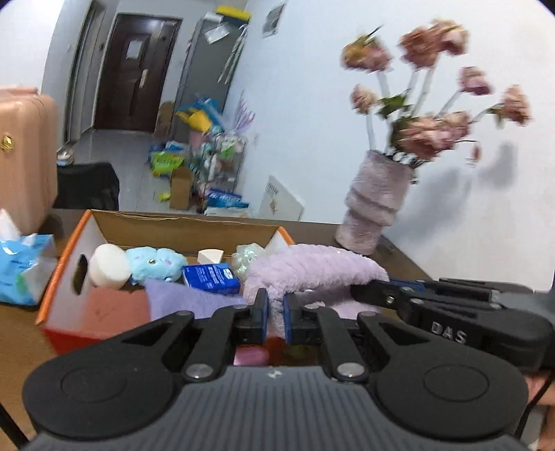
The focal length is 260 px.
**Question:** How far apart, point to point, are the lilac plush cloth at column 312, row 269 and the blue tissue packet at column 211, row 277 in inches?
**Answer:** 9.0 inches.

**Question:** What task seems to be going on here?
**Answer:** Picking up or placing a soft item at the box

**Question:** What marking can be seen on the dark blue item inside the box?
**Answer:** It has white lettering on it.

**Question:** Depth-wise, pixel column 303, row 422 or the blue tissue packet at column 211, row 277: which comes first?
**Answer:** Pixel column 303, row 422.

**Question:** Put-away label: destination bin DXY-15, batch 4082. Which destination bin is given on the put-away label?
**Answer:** DXY-15

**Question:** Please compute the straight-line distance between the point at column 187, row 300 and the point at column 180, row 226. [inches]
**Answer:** 6.2 inches.

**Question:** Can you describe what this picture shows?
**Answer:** A black gripper is in front of an open box of assorted soft and small items on a table, with a vase of flowers to the right and a hallway behind.

